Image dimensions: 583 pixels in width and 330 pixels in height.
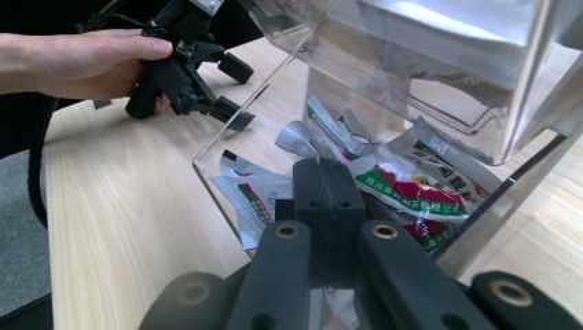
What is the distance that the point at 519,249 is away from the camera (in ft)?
0.660

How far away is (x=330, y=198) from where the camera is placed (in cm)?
8.6

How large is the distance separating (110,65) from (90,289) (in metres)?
0.193

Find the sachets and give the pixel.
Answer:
(404, 187)

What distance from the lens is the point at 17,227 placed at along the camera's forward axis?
1.159 m

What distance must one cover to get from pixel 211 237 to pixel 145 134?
0.169 m

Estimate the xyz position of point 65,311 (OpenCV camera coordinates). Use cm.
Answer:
(-15.2, 9.9, 19.9)

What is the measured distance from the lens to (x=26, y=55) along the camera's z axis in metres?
0.258

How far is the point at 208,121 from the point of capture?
33.5 centimetres

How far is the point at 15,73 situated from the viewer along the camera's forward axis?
0.868ft

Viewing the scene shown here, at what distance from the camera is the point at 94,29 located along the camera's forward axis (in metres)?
0.285

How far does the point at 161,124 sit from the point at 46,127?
0.410 feet

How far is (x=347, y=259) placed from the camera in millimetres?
82

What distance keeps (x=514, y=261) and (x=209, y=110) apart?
10.74 inches

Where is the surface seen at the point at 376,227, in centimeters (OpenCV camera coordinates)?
(2.1, 1.6, 7.4)

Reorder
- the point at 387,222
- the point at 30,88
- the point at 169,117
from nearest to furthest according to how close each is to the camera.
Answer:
the point at 387,222
the point at 30,88
the point at 169,117

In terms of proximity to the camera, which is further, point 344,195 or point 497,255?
point 497,255

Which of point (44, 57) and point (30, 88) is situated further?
point (30, 88)
